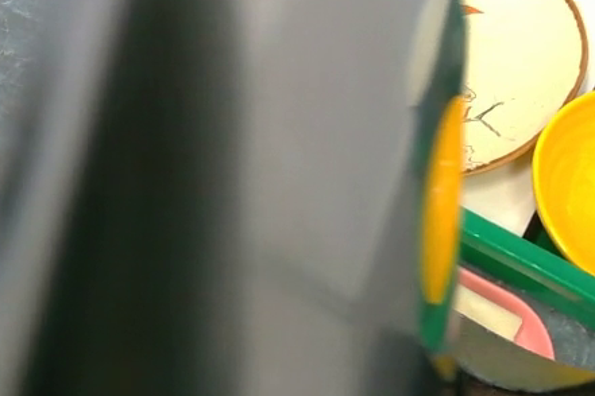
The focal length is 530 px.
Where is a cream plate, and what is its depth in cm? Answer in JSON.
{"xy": [526, 47], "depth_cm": 32.5}
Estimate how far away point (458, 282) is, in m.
0.274
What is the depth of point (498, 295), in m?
0.274
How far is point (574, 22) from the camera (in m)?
0.322
